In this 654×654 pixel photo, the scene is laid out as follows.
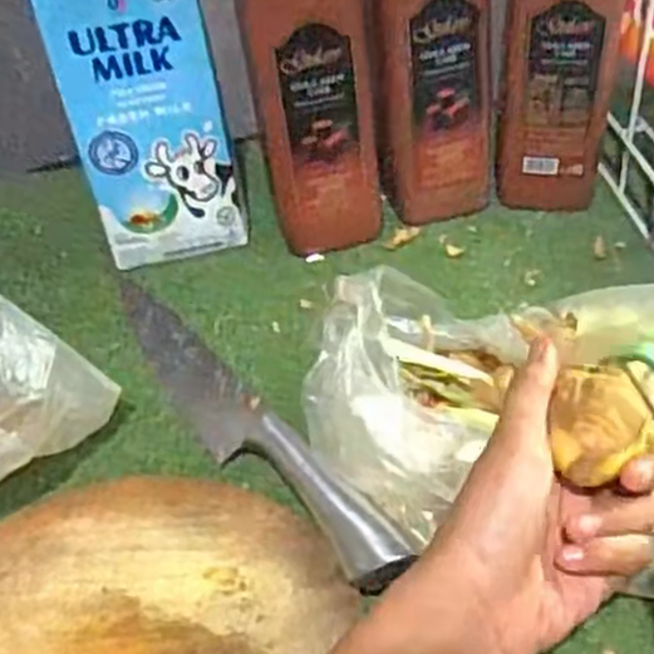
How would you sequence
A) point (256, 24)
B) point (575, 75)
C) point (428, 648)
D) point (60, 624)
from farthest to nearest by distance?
point (575, 75), point (256, 24), point (60, 624), point (428, 648)

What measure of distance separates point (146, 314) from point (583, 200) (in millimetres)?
321

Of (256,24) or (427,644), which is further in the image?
(256,24)

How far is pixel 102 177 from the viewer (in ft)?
1.974

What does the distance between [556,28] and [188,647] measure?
41.4 cm

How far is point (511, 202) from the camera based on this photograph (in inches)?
25.97

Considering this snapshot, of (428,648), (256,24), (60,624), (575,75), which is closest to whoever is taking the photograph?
(428,648)

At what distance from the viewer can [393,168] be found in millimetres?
626

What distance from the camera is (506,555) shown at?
0.339 m

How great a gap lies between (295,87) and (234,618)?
310 mm

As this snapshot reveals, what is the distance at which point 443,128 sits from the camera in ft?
1.968

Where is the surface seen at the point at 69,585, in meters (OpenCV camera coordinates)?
(-0.125, 0.126, 0.448)

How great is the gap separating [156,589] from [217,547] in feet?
0.115

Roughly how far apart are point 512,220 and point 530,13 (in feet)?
0.508

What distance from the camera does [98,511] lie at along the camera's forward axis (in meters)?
0.486

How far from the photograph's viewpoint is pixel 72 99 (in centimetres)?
57.1

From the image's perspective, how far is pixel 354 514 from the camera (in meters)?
0.440

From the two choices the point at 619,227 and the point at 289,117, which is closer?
the point at 289,117

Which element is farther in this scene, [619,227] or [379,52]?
[619,227]

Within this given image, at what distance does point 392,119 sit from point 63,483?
0.306 meters

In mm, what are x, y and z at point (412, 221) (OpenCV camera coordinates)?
(64, -78, 667)

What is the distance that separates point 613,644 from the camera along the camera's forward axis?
1.361 feet

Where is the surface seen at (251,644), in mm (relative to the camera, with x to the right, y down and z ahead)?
(-35, 148, 419)
